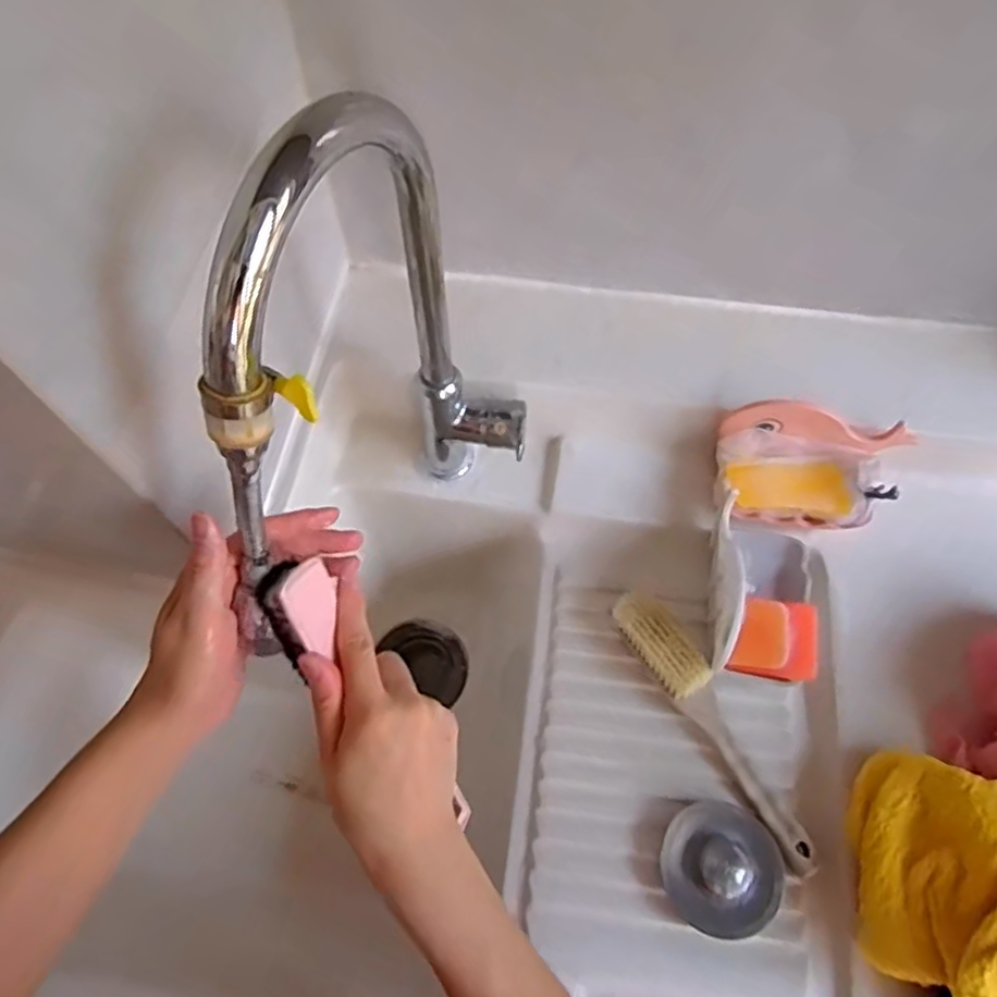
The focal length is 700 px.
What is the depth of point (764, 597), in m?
0.52
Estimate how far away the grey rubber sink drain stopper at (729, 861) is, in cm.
48.9
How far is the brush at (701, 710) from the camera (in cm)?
53.3
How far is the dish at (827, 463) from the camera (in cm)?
59.2
